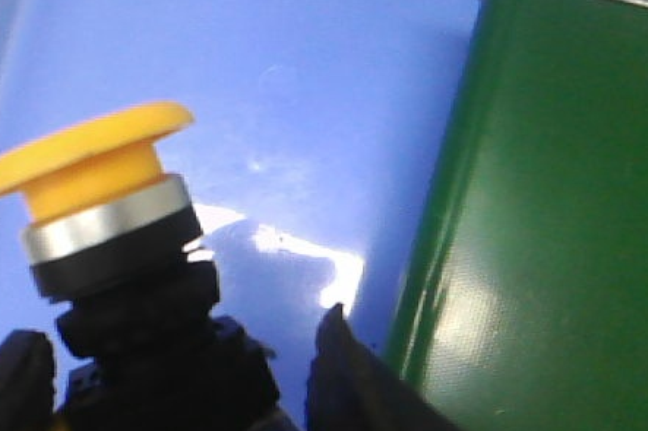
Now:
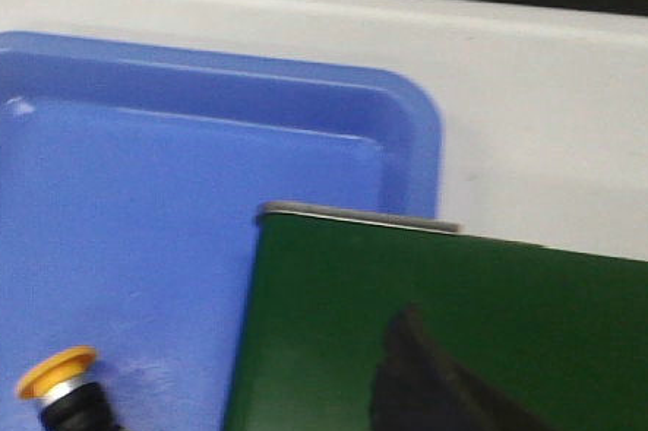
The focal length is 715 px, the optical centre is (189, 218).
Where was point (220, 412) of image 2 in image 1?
[372, 239]
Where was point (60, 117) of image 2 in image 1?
out of view
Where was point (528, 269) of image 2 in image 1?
out of view
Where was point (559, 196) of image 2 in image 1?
out of view
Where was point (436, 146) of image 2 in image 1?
out of view
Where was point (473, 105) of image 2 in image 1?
out of view
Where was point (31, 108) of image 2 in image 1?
out of view
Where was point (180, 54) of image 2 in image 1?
out of view
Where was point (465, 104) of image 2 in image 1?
out of view
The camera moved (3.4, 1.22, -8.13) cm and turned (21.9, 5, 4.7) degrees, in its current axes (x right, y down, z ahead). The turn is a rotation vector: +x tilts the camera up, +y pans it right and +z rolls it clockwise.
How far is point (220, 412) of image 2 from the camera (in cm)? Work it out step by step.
Same point in image 1: (372, 239)
Lens distortion: small
With the camera's turn undone = (372, 239) rotated by (-21.9, -5, -4.7) degrees = (332, 512)
Shift in x = 332 - 220 = 112 px
Pixels from centre = 332 - 189 = 143 px
Depth = (focal length * move right - pixels from centre * move ahead) / shift = (715 * 3.4 - 143 * (-8.13)) / 112 = (2431 - (-1162.59)) / 112 = 3593.59 / 112 = 32.1 cm
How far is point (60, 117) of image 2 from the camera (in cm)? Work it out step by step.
Same point in image 1: out of view, so can't triangulate
Estimated depth ~ 40.1 cm
